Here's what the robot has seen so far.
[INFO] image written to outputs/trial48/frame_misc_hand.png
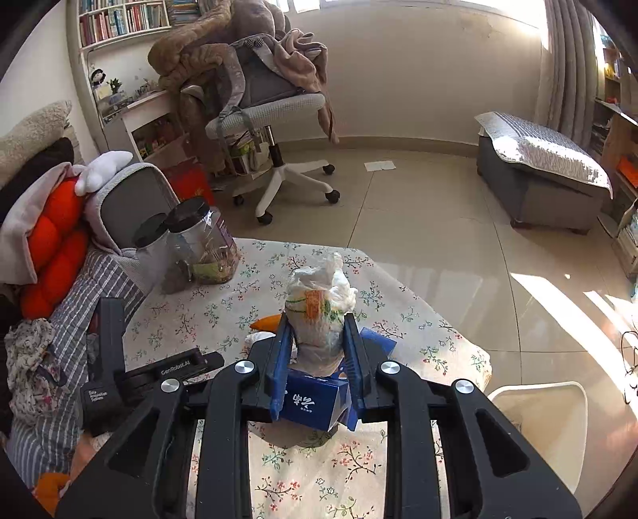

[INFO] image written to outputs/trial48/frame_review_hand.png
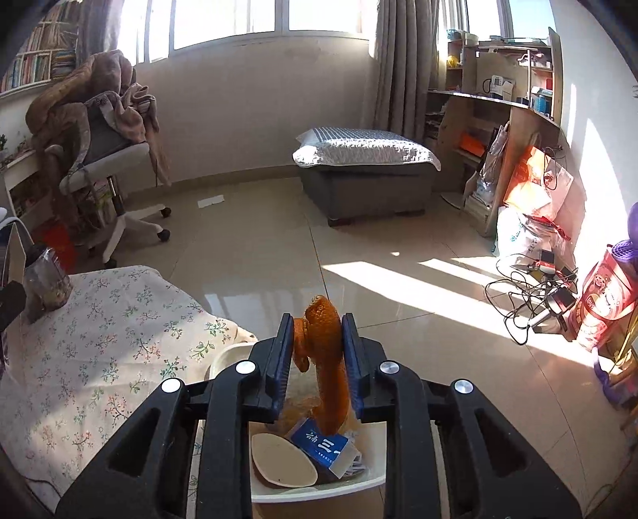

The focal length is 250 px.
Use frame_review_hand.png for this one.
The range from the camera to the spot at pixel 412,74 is 113.0 cm.
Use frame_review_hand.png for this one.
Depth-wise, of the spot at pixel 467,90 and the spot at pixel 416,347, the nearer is the spot at pixel 416,347.
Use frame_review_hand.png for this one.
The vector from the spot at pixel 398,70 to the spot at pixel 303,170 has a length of 91.3 cm.
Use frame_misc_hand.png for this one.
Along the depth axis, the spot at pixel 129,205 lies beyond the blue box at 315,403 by 20.2 cm.
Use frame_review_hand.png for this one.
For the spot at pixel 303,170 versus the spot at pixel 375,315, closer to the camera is the spot at pixel 375,315.
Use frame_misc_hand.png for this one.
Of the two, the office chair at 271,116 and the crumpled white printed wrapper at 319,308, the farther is the office chair.
